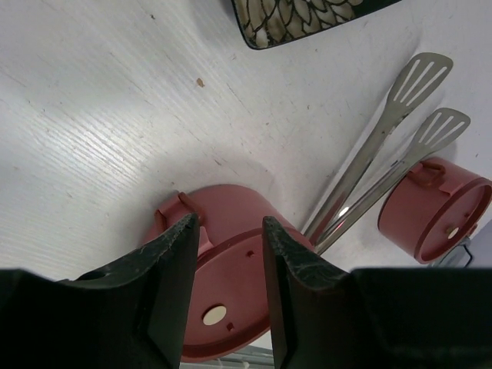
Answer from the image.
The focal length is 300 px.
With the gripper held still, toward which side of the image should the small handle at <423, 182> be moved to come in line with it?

Left.

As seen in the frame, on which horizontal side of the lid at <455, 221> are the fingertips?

Left.

